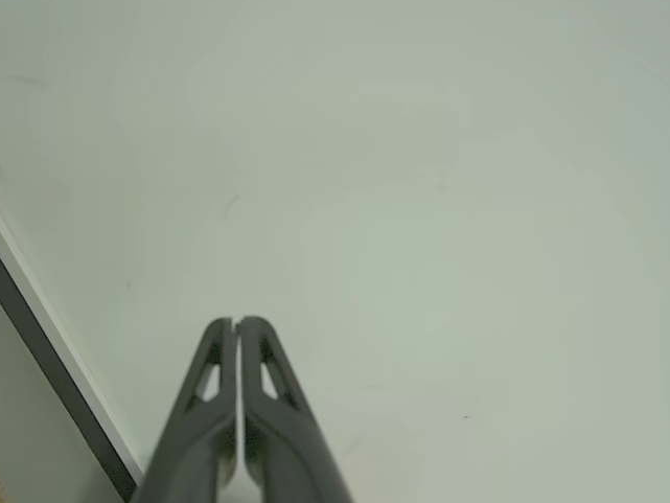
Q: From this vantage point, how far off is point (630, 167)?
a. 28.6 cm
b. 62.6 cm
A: b. 62.6 cm
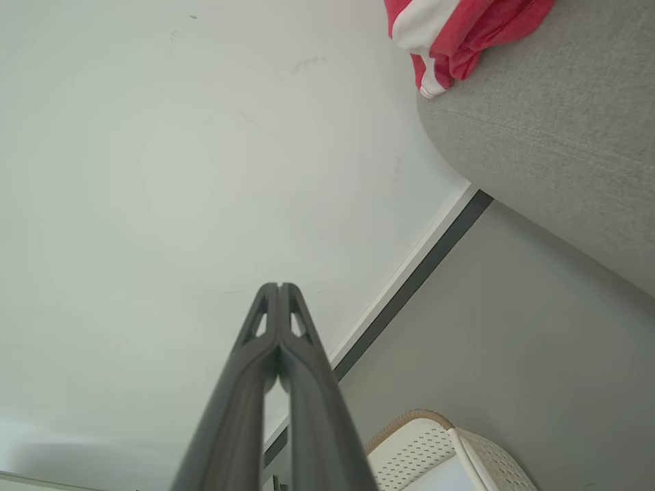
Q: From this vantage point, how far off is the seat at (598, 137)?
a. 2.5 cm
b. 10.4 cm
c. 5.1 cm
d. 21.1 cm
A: d. 21.1 cm
